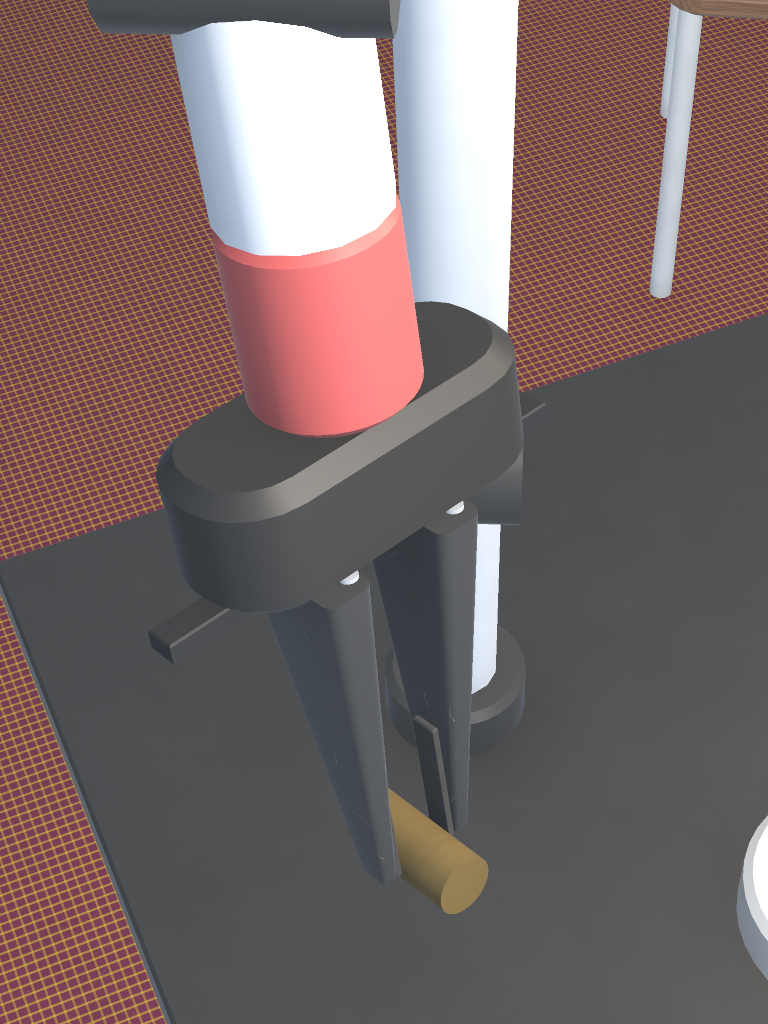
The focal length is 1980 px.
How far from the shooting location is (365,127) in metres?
0.407

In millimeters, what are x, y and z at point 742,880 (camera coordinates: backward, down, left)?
(-909, 169, -165)

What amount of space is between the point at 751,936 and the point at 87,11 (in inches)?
95.07

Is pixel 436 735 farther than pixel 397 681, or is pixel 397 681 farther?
pixel 397 681

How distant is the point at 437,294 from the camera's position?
29.21 inches

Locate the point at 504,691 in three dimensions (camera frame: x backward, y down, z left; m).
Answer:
(-0.977, 0.089, -0.059)

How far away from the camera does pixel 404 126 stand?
0.675m

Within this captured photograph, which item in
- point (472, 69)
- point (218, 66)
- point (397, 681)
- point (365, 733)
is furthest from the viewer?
point (397, 681)

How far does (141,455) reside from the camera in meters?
2.403

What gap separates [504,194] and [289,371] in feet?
0.951

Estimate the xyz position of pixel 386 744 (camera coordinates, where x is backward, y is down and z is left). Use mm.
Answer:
(-1000, 117, -1)

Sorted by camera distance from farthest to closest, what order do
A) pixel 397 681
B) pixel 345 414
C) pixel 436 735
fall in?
1. pixel 397 681
2. pixel 436 735
3. pixel 345 414

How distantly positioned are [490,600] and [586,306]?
5.489 ft

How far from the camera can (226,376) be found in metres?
2.491

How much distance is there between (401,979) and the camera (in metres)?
0.912

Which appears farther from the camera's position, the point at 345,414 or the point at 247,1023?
the point at 247,1023

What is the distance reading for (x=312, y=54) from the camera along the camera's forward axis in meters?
0.389

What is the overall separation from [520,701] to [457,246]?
1.103 ft

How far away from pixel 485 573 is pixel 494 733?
0.108 meters

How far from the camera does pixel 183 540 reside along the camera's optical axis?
450 millimetres

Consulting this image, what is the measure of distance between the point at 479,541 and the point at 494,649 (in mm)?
93

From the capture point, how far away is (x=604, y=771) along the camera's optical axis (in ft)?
3.234

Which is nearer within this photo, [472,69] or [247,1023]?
[472,69]
